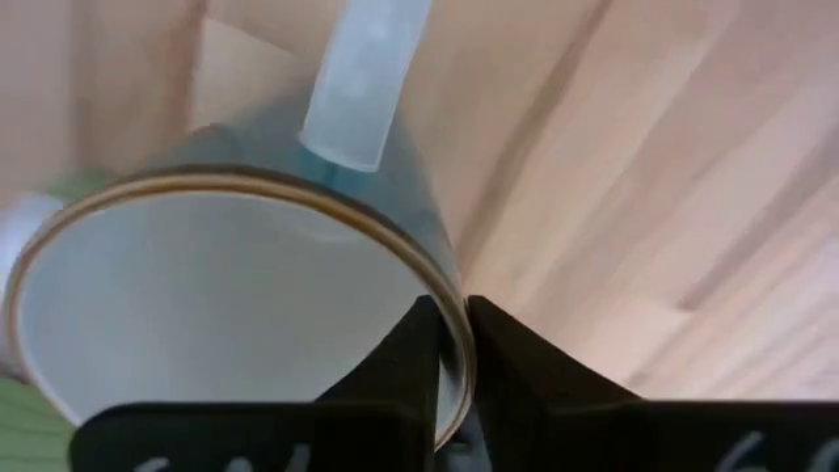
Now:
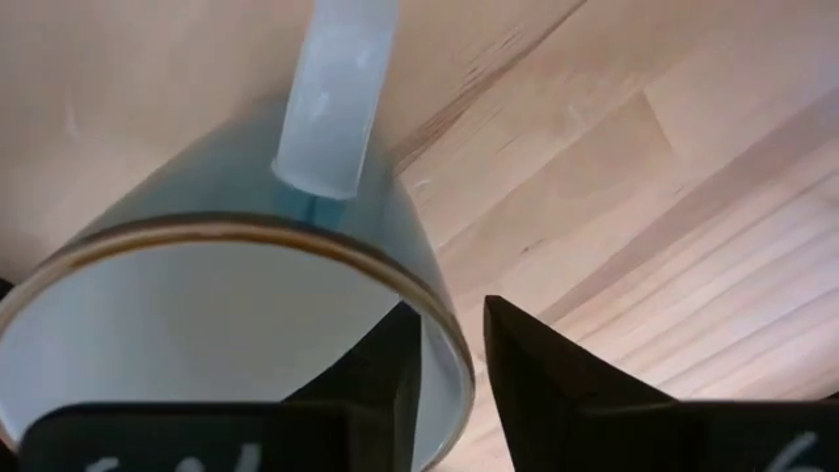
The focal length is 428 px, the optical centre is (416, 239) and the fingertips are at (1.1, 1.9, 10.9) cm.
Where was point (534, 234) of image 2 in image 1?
[699, 156]
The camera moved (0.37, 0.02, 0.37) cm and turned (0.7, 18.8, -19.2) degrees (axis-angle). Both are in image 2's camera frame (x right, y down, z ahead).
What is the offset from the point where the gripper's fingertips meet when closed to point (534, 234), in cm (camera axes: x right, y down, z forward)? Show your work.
Same point in image 1: (699, 156)
Lens distortion: small
With the camera's turn undone = (699, 156) rotated by (-0.7, -18.8, 19.2) degrees = (538, 235)
Parallax in x = 538 - 534 = 4 px, too small to triangulate
Depth ≈ 21.9 cm
Right of the camera = (x - centre x) × depth / focal length = (534 - 416) × 21.9 / 428 = 6.0 cm
Down from the camera = (y - centre y) × depth / focal length = (234 - 239) × 21.9 / 428 = -0.3 cm
From the fingertips = (right, down, depth) - fingertips = (6.0, -0.3, 21.9) - (1.1, 1.9, 10.9) = (4.9, -2.2, 11.0) cm
If I closed now, would that point be between the fingertips? no
